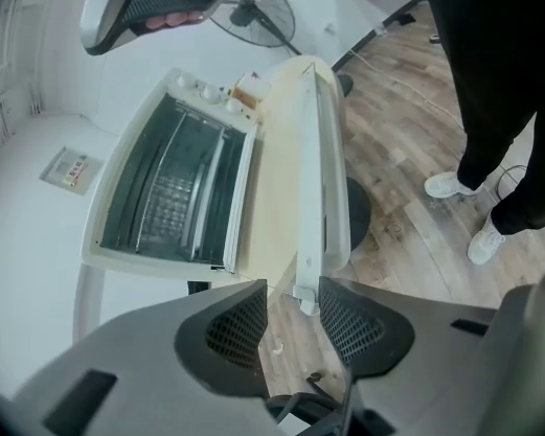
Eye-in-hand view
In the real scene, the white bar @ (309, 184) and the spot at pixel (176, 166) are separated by 18.2 inches, point to point.
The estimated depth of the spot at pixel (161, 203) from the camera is 16.5 inches.
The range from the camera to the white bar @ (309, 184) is 5.6 inches.
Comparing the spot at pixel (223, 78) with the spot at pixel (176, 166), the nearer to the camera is the spot at pixel (176, 166).
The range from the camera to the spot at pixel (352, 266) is 32.9 inches.
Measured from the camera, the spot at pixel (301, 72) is 11.6 inches away.
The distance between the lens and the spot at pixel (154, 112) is 9.2 inches.
